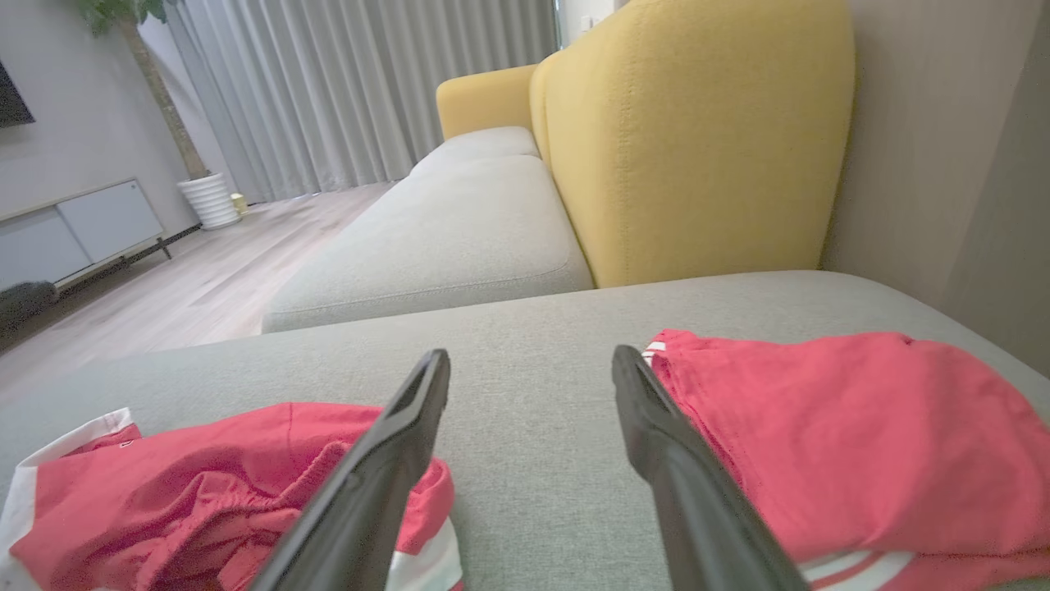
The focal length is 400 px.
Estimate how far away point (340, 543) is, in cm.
5.8
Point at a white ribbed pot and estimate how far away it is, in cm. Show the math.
Pixel: (205, 198)
Endpoints: (193, 209), (229, 193)
Size in pixels = sqrt((229 - 193)**2 + (209 - 193)**2) = 39 px
Actual size ~ 28.0 cm
Depth = focal length * actual size / size in pixels = 400 * 28.0 / 39 = 287.2 cm
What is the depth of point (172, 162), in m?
2.865
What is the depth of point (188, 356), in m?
0.472
